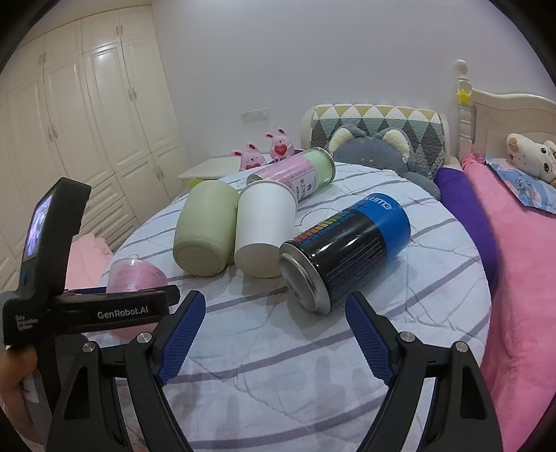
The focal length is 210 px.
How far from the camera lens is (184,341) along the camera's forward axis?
0.083m

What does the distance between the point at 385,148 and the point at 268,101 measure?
0.864 metres

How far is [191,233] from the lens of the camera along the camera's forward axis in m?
0.207

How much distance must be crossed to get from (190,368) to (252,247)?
0.119 m

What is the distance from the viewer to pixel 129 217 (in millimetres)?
1600

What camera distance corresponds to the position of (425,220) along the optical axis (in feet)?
0.748

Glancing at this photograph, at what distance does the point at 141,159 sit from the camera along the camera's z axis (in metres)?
1.565

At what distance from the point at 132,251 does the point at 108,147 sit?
66.13 inches

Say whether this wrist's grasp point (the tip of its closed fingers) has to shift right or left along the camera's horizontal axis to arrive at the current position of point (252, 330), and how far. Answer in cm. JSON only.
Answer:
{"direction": "left", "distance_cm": 2.0}

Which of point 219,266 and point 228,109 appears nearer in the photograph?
point 219,266

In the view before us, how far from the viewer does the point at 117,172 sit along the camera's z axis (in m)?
1.407

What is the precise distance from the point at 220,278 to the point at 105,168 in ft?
6.008

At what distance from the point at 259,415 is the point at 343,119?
3.597 feet

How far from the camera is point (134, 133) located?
142.2cm

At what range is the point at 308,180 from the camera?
0.992ft

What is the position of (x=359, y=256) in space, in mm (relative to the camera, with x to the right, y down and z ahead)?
(61, 14, 146)

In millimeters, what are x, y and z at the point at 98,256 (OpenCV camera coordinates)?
(-846, 87, 767)

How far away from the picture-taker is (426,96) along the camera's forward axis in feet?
2.232

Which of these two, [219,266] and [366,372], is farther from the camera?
[219,266]

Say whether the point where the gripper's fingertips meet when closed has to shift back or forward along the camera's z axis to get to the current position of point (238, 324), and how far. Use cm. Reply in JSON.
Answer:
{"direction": "forward", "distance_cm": 4.6}

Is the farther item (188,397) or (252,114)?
(252,114)

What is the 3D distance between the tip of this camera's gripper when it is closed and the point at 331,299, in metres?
0.039

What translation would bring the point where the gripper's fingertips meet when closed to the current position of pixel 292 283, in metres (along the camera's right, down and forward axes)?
(0.013, -0.001, 0.039)

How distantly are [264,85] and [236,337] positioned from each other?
4.712 ft

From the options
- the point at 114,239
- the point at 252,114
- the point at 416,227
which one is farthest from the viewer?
the point at 114,239

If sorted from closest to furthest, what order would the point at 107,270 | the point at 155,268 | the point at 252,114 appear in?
1. the point at 155,268
2. the point at 107,270
3. the point at 252,114

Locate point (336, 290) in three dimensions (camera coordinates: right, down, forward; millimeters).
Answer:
(42, 36, 139)
